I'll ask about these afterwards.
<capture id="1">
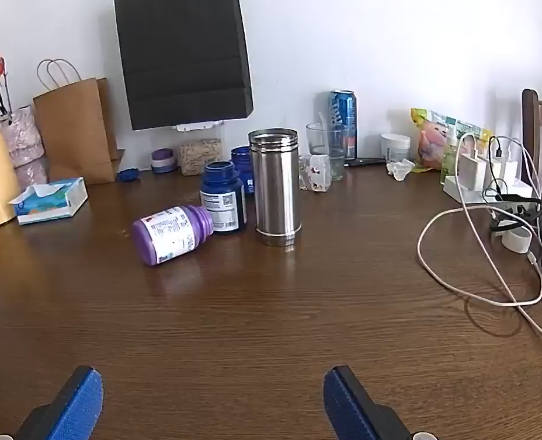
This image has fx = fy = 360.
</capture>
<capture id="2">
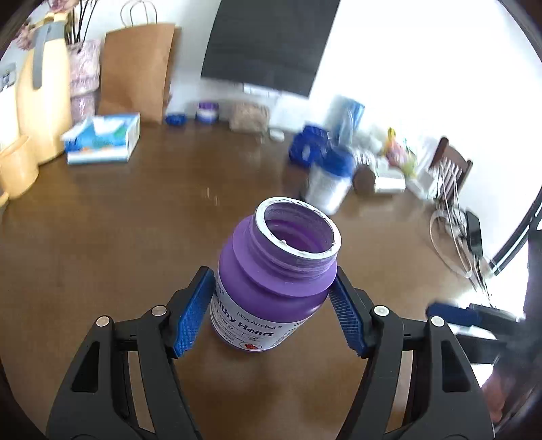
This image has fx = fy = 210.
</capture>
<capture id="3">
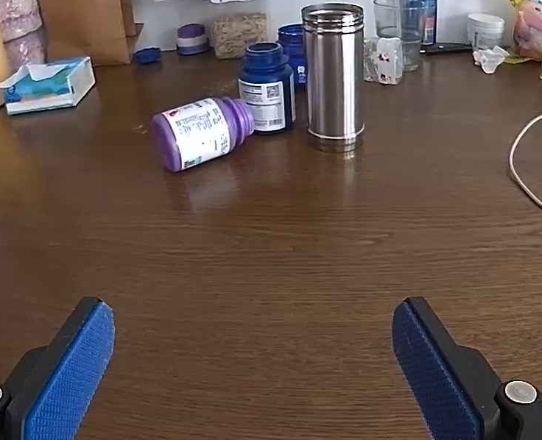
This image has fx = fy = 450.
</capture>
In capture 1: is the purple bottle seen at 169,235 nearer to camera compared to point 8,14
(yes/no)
Yes

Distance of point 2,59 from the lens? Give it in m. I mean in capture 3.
Approx. 0.675 meters

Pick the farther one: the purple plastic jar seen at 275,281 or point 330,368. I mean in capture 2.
Point 330,368

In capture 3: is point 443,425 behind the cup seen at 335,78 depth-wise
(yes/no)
No

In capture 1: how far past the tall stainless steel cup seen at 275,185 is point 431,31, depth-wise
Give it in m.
Approx. 0.265 meters

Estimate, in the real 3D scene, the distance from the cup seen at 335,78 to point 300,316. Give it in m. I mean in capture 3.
Approx. 0.246 meters

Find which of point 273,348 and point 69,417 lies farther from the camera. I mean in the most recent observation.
Point 273,348

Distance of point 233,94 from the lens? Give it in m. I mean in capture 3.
Approx. 0.623 meters

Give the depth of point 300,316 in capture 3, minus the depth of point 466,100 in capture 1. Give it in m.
-0.484 meters

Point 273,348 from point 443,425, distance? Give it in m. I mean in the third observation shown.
Approx. 0.213 meters

